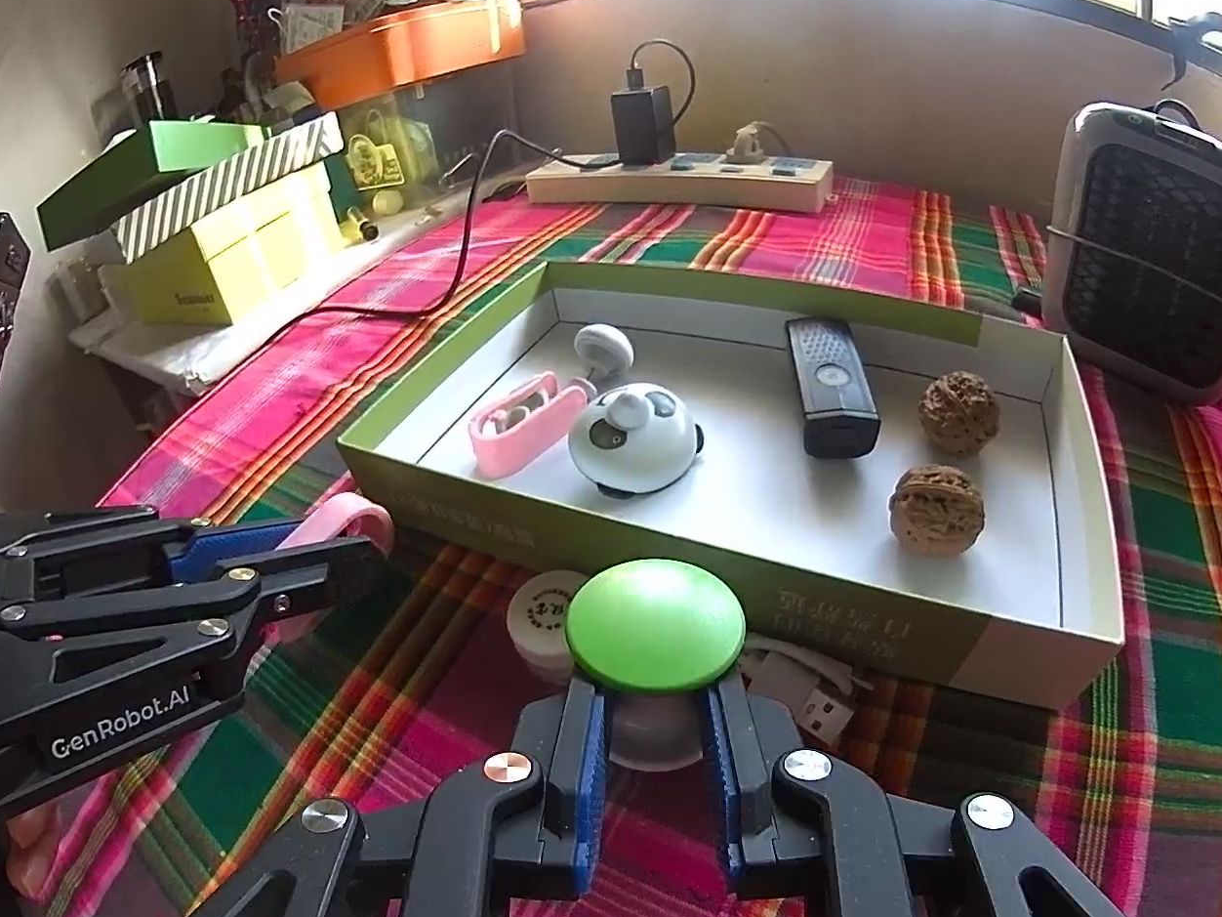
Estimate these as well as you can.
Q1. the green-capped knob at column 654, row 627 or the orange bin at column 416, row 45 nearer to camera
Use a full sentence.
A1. The nearer to the camera, of the green-capped knob at column 654, row 627 and the orange bin at column 416, row 45, is the green-capped knob.

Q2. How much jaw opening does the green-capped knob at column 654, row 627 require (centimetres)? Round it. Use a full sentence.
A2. To grasp the green-capped knob at column 654, row 627, the gripper must open about 3 cm.

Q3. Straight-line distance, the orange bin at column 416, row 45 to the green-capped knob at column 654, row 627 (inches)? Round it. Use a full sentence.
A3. Taking depth into account, the orange bin at column 416, row 45 and the green-capped knob at column 654, row 627 are 23 in apart.

